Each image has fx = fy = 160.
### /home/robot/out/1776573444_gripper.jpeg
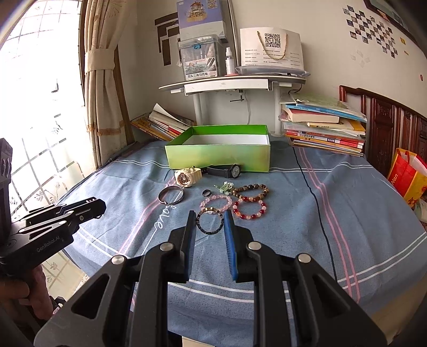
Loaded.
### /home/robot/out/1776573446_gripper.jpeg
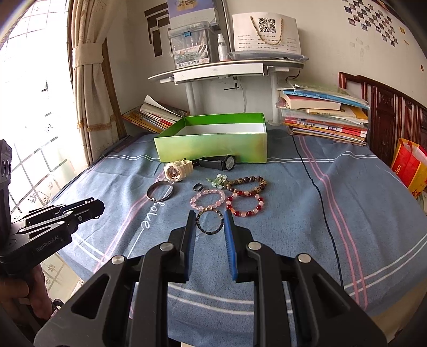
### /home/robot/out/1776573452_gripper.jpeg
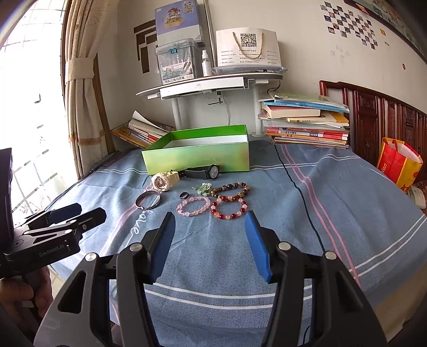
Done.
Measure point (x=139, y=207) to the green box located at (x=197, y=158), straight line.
roughly 174 millimetres

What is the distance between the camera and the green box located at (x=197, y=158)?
roughly 387 millimetres

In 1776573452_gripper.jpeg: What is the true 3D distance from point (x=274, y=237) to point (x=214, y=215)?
roughly 185 millimetres

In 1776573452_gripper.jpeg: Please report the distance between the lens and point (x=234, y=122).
roughly 718 millimetres

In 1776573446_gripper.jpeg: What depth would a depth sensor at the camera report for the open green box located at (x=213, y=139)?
roughly 355 millimetres

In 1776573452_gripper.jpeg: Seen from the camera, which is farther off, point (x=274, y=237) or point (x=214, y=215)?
point (x=214, y=215)

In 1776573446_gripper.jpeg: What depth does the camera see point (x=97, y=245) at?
roughly 209 millimetres

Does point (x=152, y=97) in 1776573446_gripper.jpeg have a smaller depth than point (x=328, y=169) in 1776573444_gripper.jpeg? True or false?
false

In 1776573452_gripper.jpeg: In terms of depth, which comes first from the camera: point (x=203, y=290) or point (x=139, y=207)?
point (x=203, y=290)

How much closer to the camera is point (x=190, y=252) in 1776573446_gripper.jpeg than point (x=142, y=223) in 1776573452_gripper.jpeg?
184 millimetres

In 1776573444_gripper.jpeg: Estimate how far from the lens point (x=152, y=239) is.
roughly 249 millimetres

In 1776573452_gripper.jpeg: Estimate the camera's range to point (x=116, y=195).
roughly 350 millimetres

